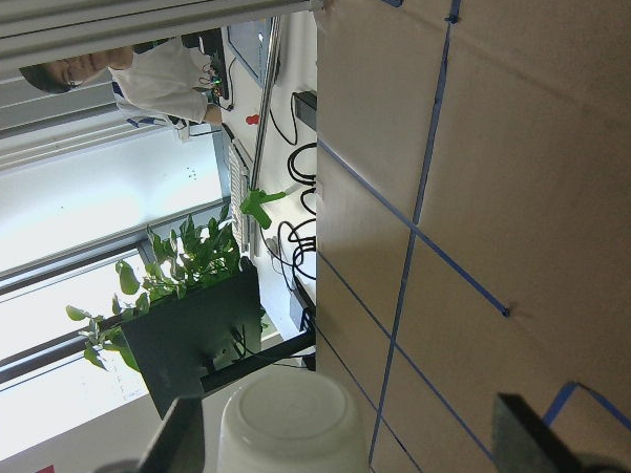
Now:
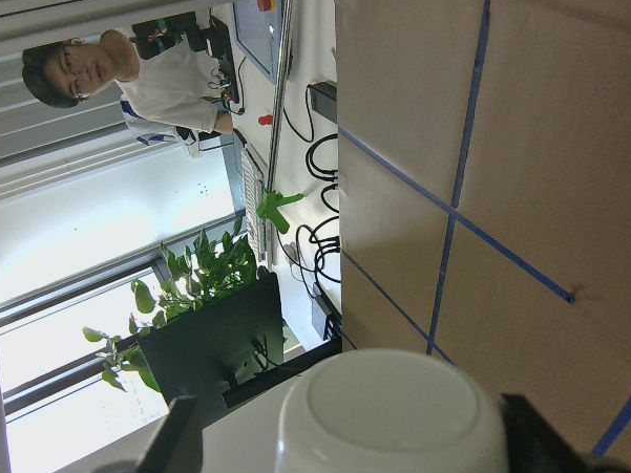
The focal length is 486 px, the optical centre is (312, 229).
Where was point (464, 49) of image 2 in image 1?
[426, 87]
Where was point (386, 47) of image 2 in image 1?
[361, 74]
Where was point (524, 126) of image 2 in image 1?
[473, 161]
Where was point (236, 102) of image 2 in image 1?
[226, 98]
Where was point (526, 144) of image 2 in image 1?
[474, 176]
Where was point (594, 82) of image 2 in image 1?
[528, 132]
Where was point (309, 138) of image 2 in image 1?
[292, 141]
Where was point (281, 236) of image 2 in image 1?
[264, 231]
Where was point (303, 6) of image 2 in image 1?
[291, 19]
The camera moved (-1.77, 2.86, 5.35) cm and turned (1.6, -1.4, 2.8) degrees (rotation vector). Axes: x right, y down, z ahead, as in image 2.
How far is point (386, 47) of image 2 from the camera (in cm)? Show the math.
In image 1: (361, 74)
Lens distortion: small
Without the rotation = (361, 74) rotated by (-1.6, 1.4, -2.8) degrees = (365, 86)
Parallax in y = 86 - 47 = 39 px
Pixels from centre = 86 - 229 = -143 px
Depth = (focal length * move down - pixels from centre * move ahead) / parallax = (486 * 2.86 - (-143) * 5.35) / 39 = (1389.96 - (-765.05)) / 39 = 2155.01 / 39 = 55.3 cm
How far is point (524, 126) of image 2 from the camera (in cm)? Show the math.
In image 1: (473, 161)
Lens distortion: small
Without the rotation = (473, 161) rotated by (-1.6, 1.4, -2.8) degrees = (482, 166)
Parallax in x = 482 - 524 = -42 px
Pixels from centre = 482 - 312 = 170 px
Depth = (focal length * move right - pixels from centre * move ahead) / parallax = (486 * (-1.77) - 170 * 5.35) / (-42) = (-860.22 - 909.5) / (-42) = -1769.72 / (-42) = 42.1 cm
